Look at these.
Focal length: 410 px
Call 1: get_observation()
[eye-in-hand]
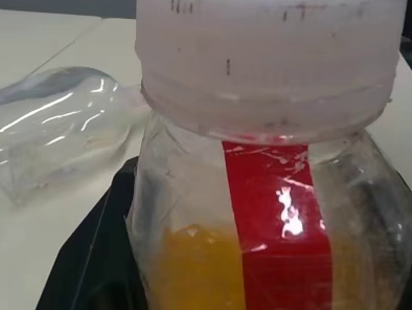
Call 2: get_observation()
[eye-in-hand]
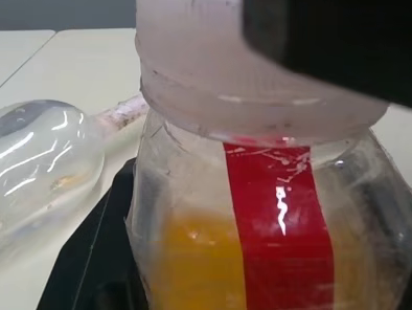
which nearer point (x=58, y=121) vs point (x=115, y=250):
point (x=115, y=250)
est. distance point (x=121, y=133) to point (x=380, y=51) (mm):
272
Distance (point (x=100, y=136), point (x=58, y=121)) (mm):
28
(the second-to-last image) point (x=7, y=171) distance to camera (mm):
238
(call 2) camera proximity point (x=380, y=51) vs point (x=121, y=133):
point (x=380, y=51)
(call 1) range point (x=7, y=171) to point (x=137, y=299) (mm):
204
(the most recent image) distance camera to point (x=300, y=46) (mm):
56
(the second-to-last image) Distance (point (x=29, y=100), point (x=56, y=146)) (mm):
31
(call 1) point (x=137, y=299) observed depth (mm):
63
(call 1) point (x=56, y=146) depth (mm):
247
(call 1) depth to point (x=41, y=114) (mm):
242
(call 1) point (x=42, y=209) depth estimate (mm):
243
